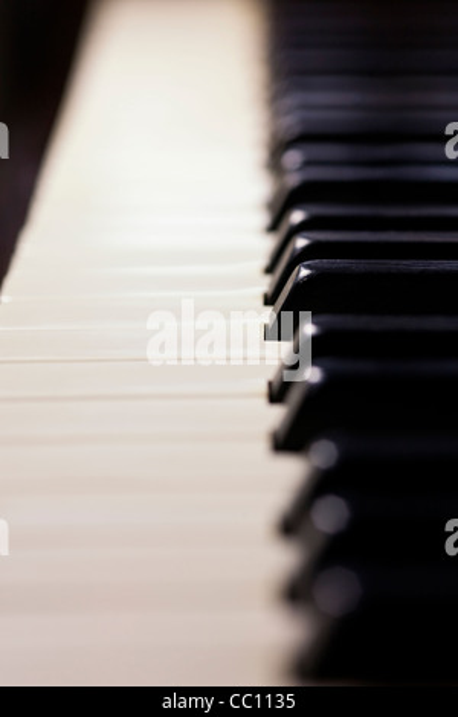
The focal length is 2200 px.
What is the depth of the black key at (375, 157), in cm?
44.0
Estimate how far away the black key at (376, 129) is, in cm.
45.7
